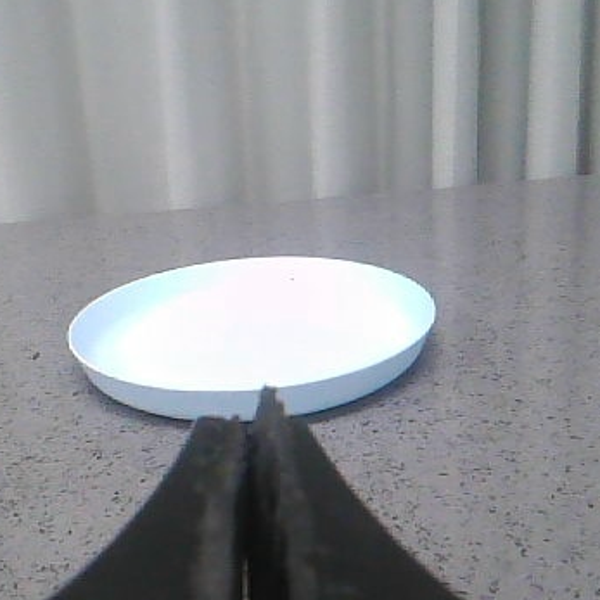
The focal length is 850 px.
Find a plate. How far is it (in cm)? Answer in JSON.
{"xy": [253, 329], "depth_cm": 46.7}
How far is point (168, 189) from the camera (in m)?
0.761
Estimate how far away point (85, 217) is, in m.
0.770
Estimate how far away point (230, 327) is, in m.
0.471
